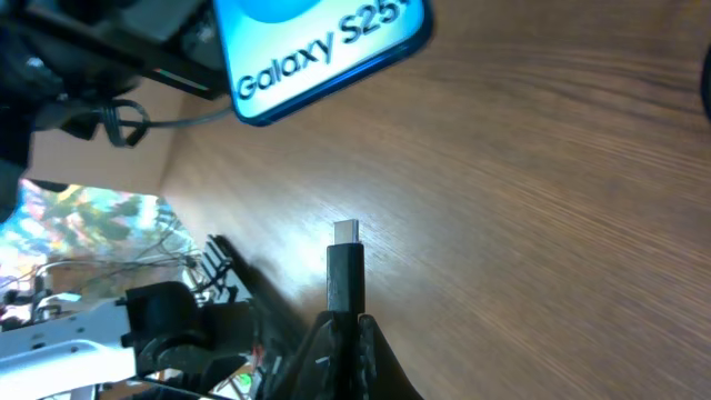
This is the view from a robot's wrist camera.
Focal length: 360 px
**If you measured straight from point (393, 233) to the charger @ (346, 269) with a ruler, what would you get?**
25.8 cm.

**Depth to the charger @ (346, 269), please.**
9.9 cm.

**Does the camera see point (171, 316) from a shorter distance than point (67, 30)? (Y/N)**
N.

